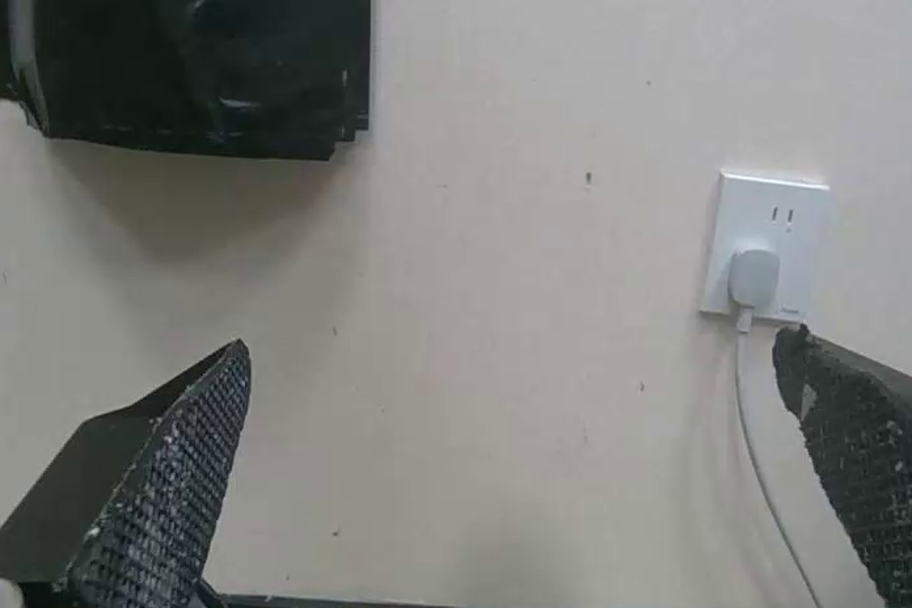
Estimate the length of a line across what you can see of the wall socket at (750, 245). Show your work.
Real size ≈ 9.3 cm
Endpoints: (711, 239), (816, 256)
Apparent size = √((816 - 711)² + (256 - 239)²) = 106 px
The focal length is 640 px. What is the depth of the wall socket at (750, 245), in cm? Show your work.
Depth = focal length × real size / apparent size = 640 × 9.3 / 106 = 56.2 cm
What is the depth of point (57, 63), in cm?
40.4
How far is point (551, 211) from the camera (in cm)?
52.3
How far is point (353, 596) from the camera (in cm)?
62.4
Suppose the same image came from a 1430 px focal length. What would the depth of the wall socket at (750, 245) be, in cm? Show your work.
Depth = focal length × real size / apparent size = 1430 × 9.3 / 106 = 125.5 cm
